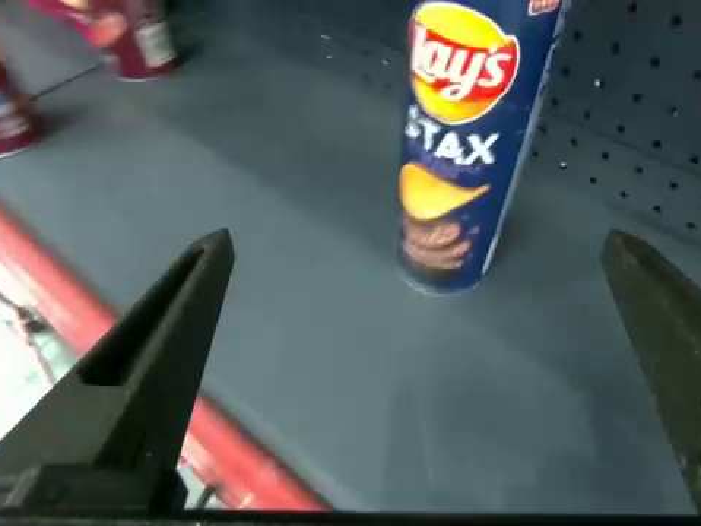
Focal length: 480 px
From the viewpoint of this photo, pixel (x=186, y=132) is 0.427 meters away.
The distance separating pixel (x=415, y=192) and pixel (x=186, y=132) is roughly 0.260 meters.
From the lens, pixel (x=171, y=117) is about 0.440 meters away.
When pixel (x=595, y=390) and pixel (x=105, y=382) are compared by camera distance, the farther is pixel (x=595, y=390).
